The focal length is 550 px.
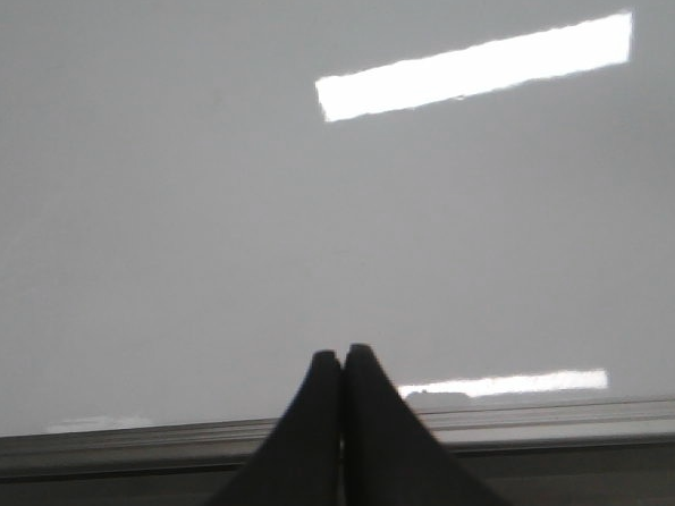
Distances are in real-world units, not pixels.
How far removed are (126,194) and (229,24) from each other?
13.2 cm

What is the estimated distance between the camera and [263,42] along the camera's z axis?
36.3cm

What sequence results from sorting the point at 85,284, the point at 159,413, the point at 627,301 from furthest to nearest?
the point at 85,284 → the point at 159,413 → the point at 627,301

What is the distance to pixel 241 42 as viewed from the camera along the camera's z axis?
1.200 ft

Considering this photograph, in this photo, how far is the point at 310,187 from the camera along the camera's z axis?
0.331m

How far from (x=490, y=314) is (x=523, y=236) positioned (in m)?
0.047

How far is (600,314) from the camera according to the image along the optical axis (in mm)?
285

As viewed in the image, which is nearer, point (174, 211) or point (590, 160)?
point (590, 160)

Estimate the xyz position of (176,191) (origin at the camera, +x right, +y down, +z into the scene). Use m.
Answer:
(-0.100, -0.039, 0.347)

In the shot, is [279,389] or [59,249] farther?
[59,249]

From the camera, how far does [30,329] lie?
0.341m

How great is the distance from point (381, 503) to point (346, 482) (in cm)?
3.3

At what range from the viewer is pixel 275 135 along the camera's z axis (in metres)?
0.344

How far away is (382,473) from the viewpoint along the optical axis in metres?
0.072

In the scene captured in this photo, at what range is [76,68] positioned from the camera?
1.264 ft

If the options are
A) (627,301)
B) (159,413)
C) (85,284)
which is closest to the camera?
(627,301)

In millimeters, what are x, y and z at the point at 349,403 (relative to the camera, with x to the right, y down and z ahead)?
(2, 25, 92)

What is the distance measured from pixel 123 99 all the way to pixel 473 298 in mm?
261

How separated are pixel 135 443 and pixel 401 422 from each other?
0.268 metres

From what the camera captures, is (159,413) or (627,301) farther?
(159,413)

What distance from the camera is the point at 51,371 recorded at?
33.2 centimetres

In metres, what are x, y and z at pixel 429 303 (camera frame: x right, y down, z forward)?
(0.050, 0.027, 0.302)

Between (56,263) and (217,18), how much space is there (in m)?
0.191
